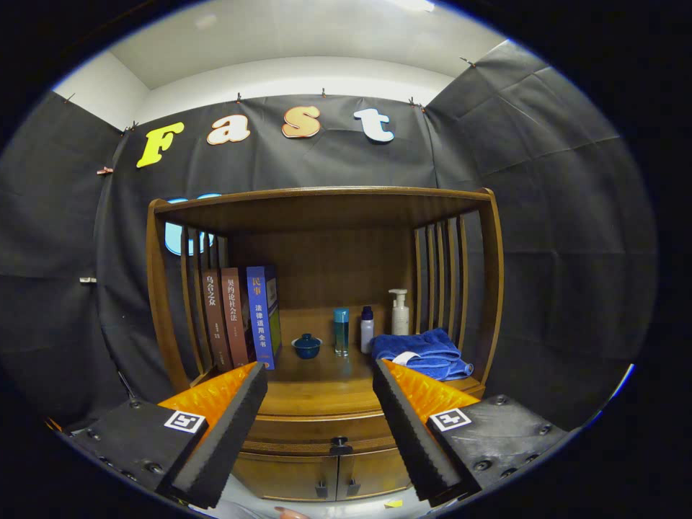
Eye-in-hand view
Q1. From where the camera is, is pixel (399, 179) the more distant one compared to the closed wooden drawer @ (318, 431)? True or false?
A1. True

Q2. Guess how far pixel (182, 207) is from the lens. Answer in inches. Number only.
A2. 11.2

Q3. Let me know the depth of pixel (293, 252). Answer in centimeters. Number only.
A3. 65.5

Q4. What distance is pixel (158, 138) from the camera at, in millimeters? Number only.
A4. 724

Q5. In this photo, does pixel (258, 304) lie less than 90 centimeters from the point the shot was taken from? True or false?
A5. True

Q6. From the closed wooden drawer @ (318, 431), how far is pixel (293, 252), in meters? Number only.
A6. 0.518

